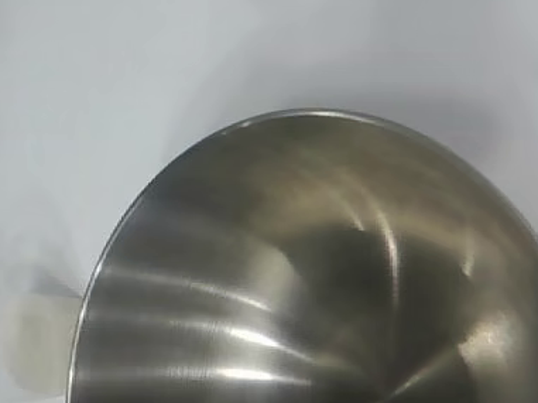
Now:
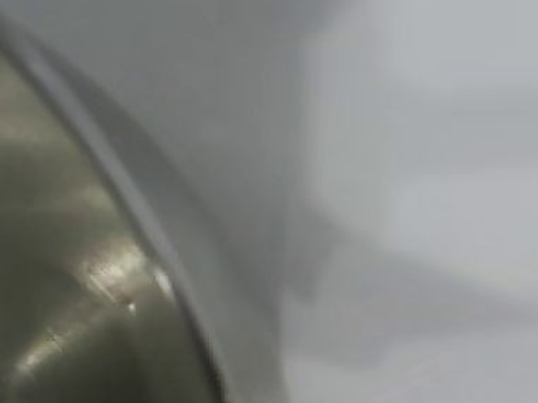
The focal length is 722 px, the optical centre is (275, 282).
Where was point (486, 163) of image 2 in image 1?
out of view
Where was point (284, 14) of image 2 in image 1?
[528, 213]
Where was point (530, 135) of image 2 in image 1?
out of view
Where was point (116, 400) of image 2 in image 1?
out of view
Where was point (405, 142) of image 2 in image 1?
out of view
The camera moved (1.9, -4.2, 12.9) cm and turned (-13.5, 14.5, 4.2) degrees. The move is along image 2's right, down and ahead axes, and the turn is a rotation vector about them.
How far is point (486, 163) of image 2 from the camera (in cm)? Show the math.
In image 1: out of view, so can't triangulate
Depth by eye ≈ 13.8 cm
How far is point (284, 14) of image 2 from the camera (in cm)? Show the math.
In image 1: (528, 213)
Lens distortion: small
With the camera's turn undone = (528, 213) rotated by (13.5, -14.5, -4.2) degrees = (331, 30)
Shift in x = 331 - 284 = 47 px
Pixels from centre = 331 - 275 = 56 px
Depth = (focal length × move right - pixels from centre × move ahead) / shift = (722 × 1.9 - 56 × 12.9) / 47 = (1371.8 - 722.4) / 47 = 649.4 / 47 = 13.8 cm
